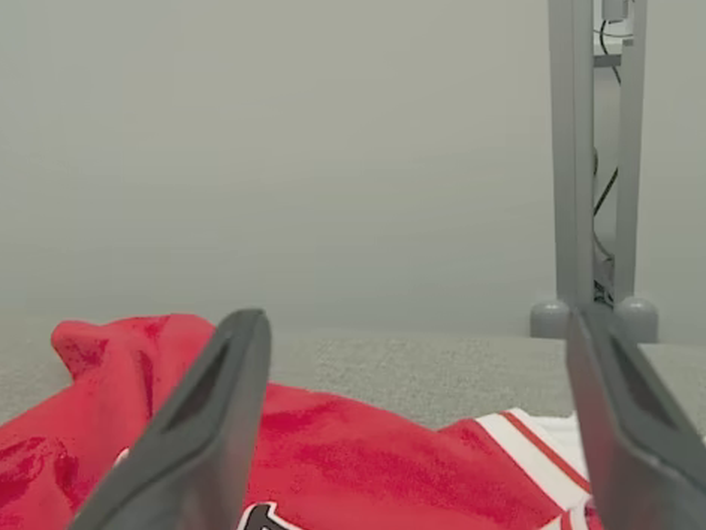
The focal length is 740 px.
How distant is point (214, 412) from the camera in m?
0.086

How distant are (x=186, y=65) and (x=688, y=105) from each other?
0.431 meters

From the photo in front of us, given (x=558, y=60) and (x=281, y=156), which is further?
(x=281, y=156)

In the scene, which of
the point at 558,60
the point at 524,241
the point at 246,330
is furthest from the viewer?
the point at 524,241

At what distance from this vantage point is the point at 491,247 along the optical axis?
66.4cm

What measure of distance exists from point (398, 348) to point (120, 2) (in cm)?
44.1

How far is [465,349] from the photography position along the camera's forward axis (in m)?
0.396

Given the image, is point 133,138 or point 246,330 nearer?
point 246,330

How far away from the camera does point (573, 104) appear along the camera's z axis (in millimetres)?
595

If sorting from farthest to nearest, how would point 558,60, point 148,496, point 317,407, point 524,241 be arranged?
1. point 524,241
2. point 558,60
3. point 317,407
4. point 148,496

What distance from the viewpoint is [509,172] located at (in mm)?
630

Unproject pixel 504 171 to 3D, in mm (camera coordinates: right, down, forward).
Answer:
(131, -82, 631)

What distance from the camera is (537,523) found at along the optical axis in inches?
9.37

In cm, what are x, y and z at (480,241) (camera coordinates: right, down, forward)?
(11.6, -2.2, 66.4)

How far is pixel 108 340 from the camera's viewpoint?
1.218ft

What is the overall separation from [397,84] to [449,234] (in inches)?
5.60

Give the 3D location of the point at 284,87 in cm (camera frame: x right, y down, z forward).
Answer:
(-6.0, -15.7, 65.3)

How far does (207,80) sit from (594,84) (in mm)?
338

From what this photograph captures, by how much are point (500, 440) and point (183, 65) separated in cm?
51.4

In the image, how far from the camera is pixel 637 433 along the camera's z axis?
7.8cm

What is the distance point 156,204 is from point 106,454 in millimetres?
470

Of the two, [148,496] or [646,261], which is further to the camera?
[646,261]

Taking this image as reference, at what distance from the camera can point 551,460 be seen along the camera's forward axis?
0.255 meters
